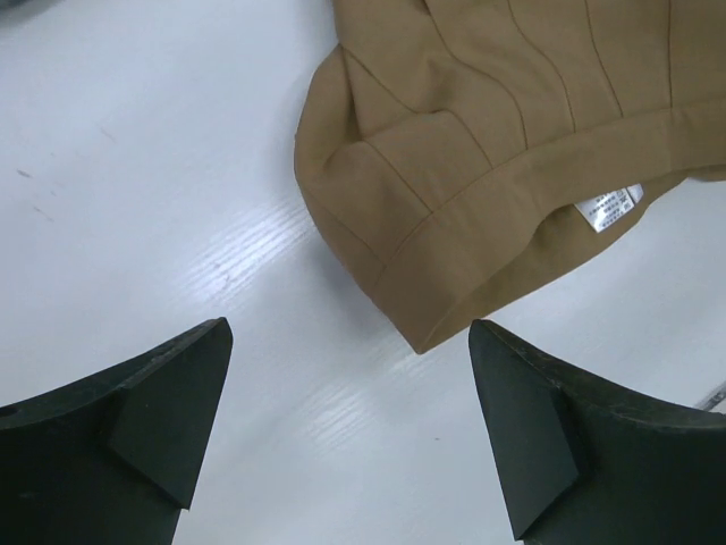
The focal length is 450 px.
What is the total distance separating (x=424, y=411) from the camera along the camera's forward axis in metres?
0.304

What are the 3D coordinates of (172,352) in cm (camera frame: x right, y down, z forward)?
(-4.9, 1.9, 11.1)

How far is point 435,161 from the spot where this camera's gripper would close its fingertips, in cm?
12.1

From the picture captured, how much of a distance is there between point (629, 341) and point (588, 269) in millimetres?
63

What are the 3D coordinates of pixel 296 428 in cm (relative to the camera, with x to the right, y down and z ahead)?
(-4.6, 9.9, 29.2)

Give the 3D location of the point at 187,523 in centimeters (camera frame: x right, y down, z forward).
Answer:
(-11.6, 15.9, 28.5)

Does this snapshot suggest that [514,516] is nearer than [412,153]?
Yes

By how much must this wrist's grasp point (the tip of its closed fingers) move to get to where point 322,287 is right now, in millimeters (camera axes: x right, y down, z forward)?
(-22, -10, 139)

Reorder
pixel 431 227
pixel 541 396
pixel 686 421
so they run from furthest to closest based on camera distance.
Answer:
pixel 431 227, pixel 541 396, pixel 686 421

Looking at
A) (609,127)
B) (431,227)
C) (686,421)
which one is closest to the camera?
(686,421)

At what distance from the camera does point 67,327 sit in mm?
268

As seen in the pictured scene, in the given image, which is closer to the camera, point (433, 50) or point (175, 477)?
point (175, 477)

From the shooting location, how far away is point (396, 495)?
0.304 m

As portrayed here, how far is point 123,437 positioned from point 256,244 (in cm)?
20.3

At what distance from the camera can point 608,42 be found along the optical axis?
26.8 centimetres

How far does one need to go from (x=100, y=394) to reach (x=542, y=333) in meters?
0.289

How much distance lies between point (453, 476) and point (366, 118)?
0.799 ft

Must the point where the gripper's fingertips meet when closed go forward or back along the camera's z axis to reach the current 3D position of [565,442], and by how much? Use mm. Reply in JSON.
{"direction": "back", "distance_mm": 70}

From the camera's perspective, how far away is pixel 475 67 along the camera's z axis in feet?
0.826

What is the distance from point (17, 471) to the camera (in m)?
0.060

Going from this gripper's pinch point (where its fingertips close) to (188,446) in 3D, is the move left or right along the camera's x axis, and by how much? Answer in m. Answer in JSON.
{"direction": "left", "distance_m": 0.041}

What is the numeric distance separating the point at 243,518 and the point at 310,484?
0.160 ft

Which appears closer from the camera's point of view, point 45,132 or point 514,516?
point 514,516

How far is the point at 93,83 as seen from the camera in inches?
10.28

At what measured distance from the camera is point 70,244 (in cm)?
26.5

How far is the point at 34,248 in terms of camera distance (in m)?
0.263

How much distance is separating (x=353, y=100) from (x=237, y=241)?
11.0cm
